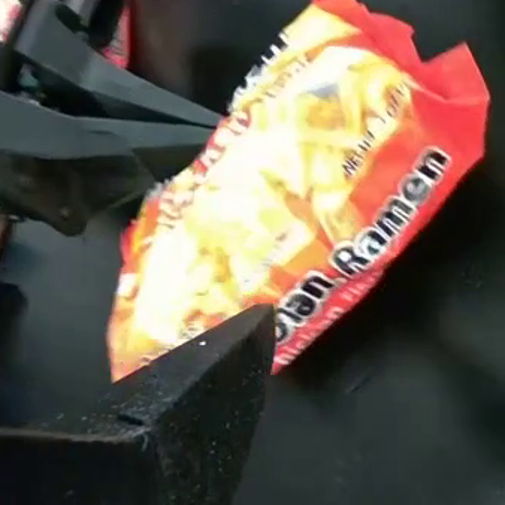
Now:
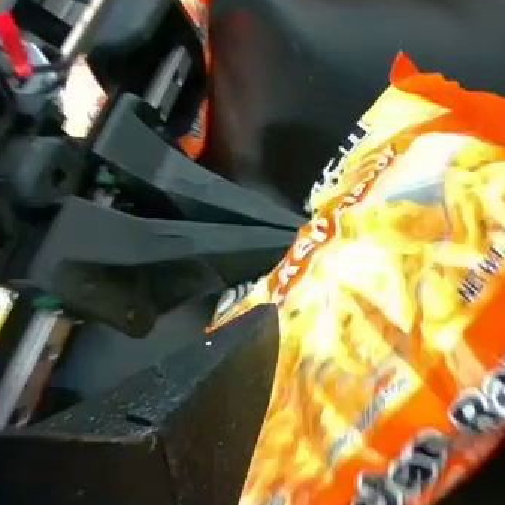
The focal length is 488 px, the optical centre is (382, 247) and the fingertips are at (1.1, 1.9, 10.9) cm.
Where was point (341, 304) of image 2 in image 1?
[252, 179]
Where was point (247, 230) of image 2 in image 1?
[175, 129]
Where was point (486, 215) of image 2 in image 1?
[367, 107]
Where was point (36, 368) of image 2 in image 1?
out of view
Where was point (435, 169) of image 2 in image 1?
[337, 73]
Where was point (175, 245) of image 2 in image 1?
[106, 142]
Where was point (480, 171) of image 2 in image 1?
[367, 73]
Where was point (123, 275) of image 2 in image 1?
[56, 174]
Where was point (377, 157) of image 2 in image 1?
[292, 64]
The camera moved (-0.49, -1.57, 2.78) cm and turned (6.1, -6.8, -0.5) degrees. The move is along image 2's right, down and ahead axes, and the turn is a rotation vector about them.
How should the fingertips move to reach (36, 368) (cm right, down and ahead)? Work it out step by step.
Same point in image 1: out of view, so can't triangulate
Estimated depth ≈ 15.6 cm
Right of the camera = (x − centre x) × depth ÷ focal length = (36 − 382) × 15.6 ÷ 488 = -11.1 cm
Down from the camera = (y − centre y) × depth ÷ focal length = (368 − 247) × 15.6 ÷ 488 = 3.9 cm
From the fingertips = (right, down, depth) − fingertips = (-11.1, 3.9, 15.6) − (1.1, 1.9, 10.9) = (-12.2, 2.0, 4.7) cm
Between the fingers? no
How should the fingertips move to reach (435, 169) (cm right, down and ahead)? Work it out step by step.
Same point in image 1: (337, 73)
Lens distortion: small
Without the rotation = (337, 73) rotated by (-6.1, 6.8, 0.5) degrees = (397, 130)
Shift in y = 130 − 169 = -39 px
Pixels from centre = 130 − 247 = -117 px
Depth = (focal length × move down − pixels from centre × move ahead) ÷ shift = (488 × (-1.57) − (-117) × 2.78) ÷ (-39) = (-766.16 − (-325.26)) ÷ (-39) = -440.9 ÷ (-39) = 11.3 cm
Right of the camera = (x − centre x) × depth ÷ focal length = (435 − 382) × 11.3 ÷ 488 = 1.2 cm
Down from the camera = (y − centre y) × depth ÷ focal length = (169 − 247) × 11.3 ÷ 488 = -1.8 cm
From the fingertips = (right, down, depth) − fingertips = (1.2, -1.8, 11.3) − (1.1, 1.9, 10.9) = (0.1, -3.7, 0.4) cm
Between the fingers? no
